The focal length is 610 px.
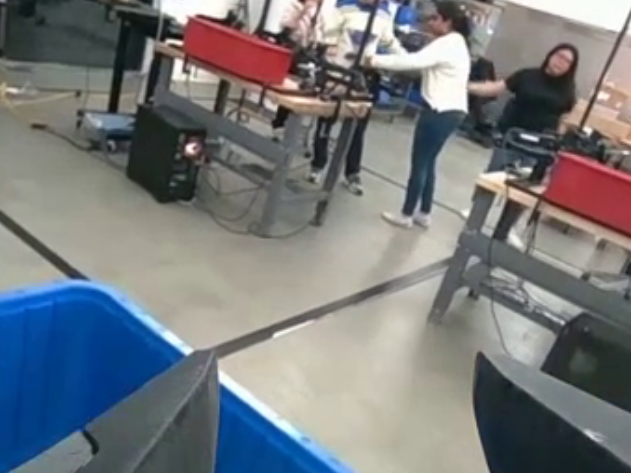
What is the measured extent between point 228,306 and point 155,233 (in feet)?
2.54

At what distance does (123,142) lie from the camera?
4.50 meters

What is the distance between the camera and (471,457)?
2323 millimetres

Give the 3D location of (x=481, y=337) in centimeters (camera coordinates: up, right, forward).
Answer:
(-55.5, 90.2, 329.7)

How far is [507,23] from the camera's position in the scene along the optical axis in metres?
5.41

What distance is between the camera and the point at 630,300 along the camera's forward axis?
2668 mm

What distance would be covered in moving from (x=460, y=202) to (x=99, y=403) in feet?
16.55

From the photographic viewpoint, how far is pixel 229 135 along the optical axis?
3.67 meters

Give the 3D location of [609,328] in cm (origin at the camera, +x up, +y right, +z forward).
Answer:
(-39.0, 123.9, 255.0)

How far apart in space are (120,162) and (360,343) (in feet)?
7.78

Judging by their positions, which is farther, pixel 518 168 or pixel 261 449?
pixel 518 168

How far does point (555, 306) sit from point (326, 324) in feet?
3.96

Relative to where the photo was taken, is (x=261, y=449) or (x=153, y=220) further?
(x=153, y=220)

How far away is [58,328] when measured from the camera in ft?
2.05

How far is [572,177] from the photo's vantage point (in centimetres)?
275.3

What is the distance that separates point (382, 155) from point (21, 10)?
338.3 centimetres

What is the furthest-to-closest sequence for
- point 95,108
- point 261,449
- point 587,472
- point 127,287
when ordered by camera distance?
point 95,108, point 127,287, point 261,449, point 587,472

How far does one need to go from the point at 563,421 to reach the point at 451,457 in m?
2.41

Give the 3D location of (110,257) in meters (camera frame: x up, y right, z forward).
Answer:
(-0.108, -1.022, 3.004)

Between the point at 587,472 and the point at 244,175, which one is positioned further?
the point at 244,175

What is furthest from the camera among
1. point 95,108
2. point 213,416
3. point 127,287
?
point 95,108

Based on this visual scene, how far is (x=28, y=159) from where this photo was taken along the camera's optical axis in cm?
390.9

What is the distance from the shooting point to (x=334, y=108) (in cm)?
355.1
